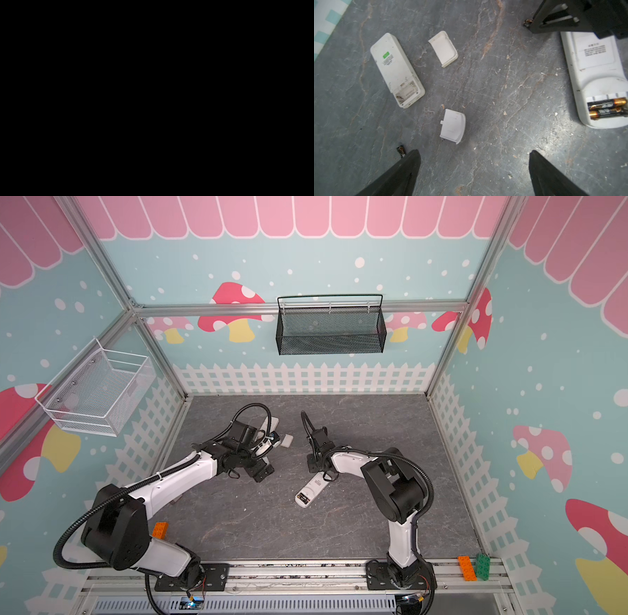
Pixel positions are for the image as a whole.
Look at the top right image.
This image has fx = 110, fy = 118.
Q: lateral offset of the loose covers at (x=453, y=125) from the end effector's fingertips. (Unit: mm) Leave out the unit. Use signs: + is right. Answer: -33
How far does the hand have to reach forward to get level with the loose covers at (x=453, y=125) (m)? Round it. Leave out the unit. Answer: 0.09
